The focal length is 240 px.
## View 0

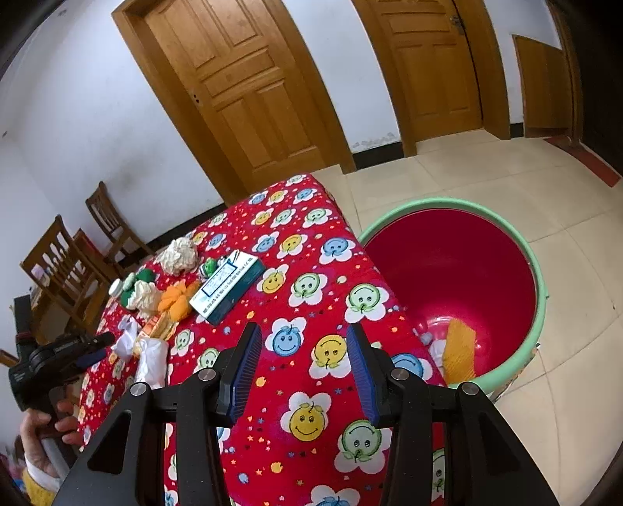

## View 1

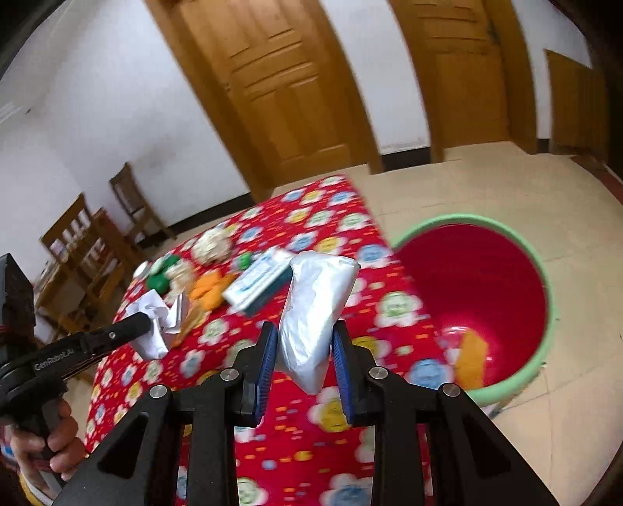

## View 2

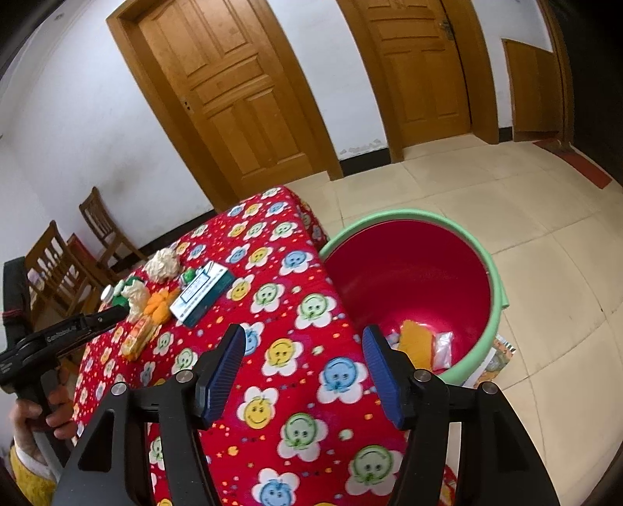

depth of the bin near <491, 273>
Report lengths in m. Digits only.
0.195
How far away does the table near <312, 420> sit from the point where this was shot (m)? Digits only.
0.147
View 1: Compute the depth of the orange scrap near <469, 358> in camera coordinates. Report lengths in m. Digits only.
0.331
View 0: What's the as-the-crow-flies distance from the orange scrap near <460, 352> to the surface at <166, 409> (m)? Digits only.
0.417
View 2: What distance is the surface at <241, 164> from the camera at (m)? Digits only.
1.679
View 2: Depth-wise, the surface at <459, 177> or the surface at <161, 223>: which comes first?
surface at <459, 177>
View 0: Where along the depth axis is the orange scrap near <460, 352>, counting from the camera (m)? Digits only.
0.327
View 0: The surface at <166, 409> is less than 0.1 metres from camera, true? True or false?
True.
